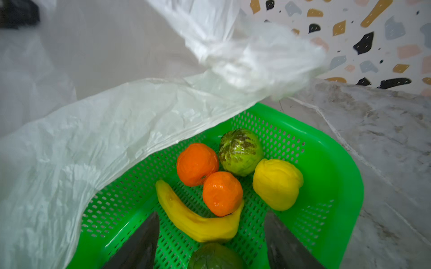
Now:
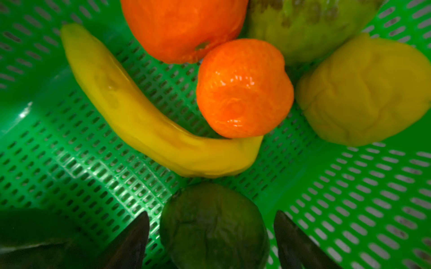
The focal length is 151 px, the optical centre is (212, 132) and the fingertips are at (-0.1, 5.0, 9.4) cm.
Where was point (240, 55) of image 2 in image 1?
[214, 177]
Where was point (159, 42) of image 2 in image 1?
[188, 179]
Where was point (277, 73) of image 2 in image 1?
[228, 180]
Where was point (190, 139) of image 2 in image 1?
[202, 218]
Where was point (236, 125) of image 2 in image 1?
[219, 206]
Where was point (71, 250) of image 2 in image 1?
out of view
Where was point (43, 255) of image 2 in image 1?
out of view
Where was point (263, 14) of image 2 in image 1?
[222, 162]
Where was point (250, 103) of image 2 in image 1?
[222, 194]
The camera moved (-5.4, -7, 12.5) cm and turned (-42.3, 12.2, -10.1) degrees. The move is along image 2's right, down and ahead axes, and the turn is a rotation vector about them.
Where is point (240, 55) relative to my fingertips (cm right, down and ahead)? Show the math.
Match in image 1: (214, 177)
Lens distortion: small
Without the rotation = (214, 177) rotated by (42.3, -12.2, 10.1) degrees = (181, 55)
Disparity in x = 181 - 240 = -59 px
Pixels from centre = 181 - 212 = -31 px
Depth = (focal length * move right - pixels from centre * move ahead) / disparity = (151 * (-5.4) - (-31) * 12.5) / (-59) = (-815.4 - (-387.5)) / (-59) = -427.9 / (-59) = 7.3 cm
Right of the camera: about 1.4 cm
Down from the camera: about -3.5 cm
Offset = (right, down, depth) - fingertips = (1.4, -3.5, 7.3) - (-0.1, 5.0, 9.4) = (1.5, -8.5, -2.1) cm
Between the fingers? no
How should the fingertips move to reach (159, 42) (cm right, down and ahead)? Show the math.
Match in image 1: (188, 179)
Lens distortion: small, but non-square pixels can throw off triangulation
Depth: about 7.8 cm
Right of the camera: about -2.8 cm
Down from the camera: about -4.4 cm
Offset = (right, down, depth) - fingertips = (-2.8, -4.4, 7.8) - (-0.1, 5.0, 9.4) = (-2.7, -9.4, -1.6) cm
Between the fingers? no
